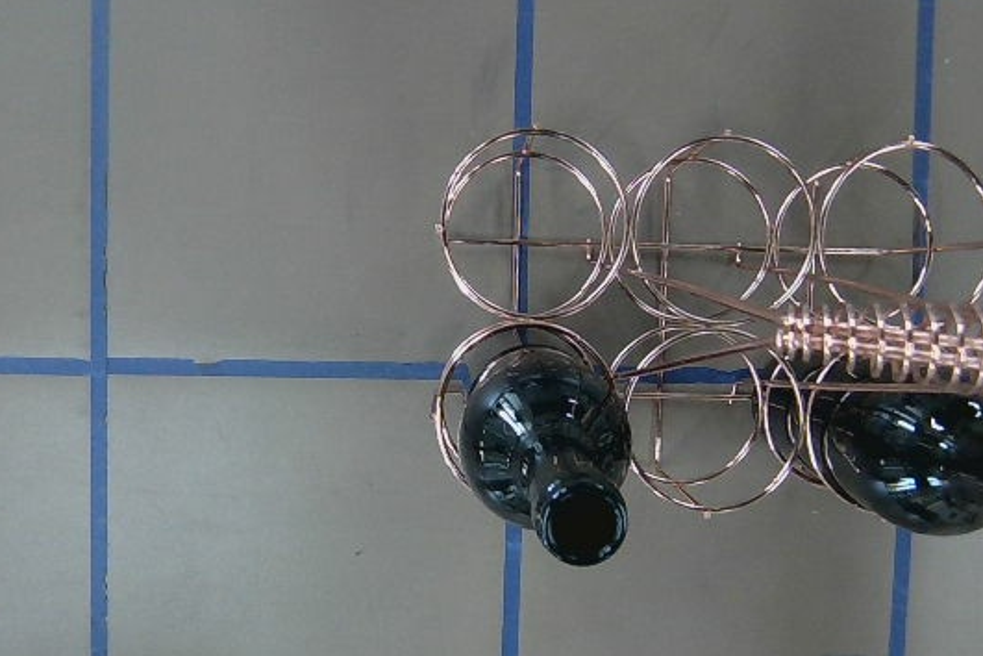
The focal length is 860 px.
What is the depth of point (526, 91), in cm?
50.1
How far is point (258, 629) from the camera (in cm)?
51.4
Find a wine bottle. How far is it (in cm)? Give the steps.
Pixel: (543, 434)
Edge pixels: (460, 450), (629, 458)
Apparent size = sqrt((629 - 460)^2 + (458 - 450)^2) = 169 px
True size: about 6.9 cm
Distance from the camera = focal length * true size / apparent size = 860 * 6.9 / 169 = 35.1 cm
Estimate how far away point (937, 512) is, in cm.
35.0
